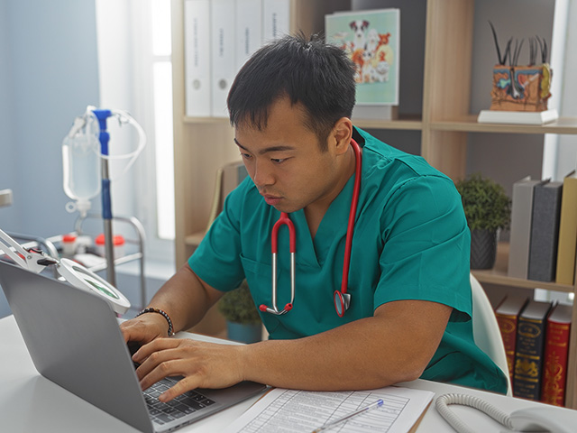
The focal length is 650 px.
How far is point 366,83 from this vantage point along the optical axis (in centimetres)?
192

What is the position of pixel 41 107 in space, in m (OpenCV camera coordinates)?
(-1.12, -0.49, 2.95)

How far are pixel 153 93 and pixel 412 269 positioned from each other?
211 cm

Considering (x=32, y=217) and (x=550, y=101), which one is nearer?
(x=550, y=101)

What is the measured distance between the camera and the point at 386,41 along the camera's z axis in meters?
1.86

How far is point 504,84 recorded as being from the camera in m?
1.78

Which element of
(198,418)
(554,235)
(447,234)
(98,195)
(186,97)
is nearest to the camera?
(198,418)

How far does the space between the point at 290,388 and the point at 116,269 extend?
84.1 inches

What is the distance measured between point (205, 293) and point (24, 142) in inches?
79.2

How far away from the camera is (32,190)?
306 centimetres

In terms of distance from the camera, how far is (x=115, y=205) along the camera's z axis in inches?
117

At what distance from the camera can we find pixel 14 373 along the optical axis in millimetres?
1077

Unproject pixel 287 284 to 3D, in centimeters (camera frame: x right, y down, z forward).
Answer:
(0, 14, 131)

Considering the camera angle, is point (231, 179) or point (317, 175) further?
point (231, 179)

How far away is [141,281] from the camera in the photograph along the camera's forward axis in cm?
248

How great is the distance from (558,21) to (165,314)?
1487 mm

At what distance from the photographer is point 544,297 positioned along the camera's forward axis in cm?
217

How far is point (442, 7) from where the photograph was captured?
1824 mm

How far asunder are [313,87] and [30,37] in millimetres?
2252

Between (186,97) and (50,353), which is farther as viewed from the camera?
(186,97)

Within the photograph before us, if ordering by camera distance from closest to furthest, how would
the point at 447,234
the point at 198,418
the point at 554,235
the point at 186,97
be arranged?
the point at 198,418
the point at 447,234
the point at 554,235
the point at 186,97

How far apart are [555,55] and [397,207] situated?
1140mm

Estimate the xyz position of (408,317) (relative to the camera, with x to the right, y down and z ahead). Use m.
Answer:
(0.19, 0.16, 1.02)
